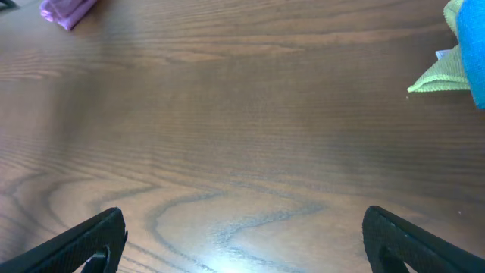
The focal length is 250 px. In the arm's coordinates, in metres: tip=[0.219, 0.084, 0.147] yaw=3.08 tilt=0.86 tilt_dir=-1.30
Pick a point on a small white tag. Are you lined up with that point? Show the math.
Small white tag: pixel (442, 53)
Where the gripper would land if it went straight down: (299, 228)
Error right in the picture ≈ 0.150 m
Error up in the picture ≈ 0.160 m
Picture right, in the arm's axes = (cos(yaw), sin(yaw)) = (cos(3.08), sin(3.08)) = (-0.998, 0.062)
Picture up, in the arm's axes = (-sin(yaw), cos(yaw)) = (-0.062, -0.998)
Move = error right · picture right + error up · picture up = 0.150 · (-0.998, 0.062) + 0.160 · (-0.062, -0.998) = (-0.160, -0.150) m
Target = tip + move = (0.219, 0.084) + (-0.160, -0.150) = (0.059, -0.066) m
Distance to move = √((-0.160)² + (-0.150)²) = 0.219 m
Lined up (within 0.02 m)? 0.219 ≥ 0.02, so no
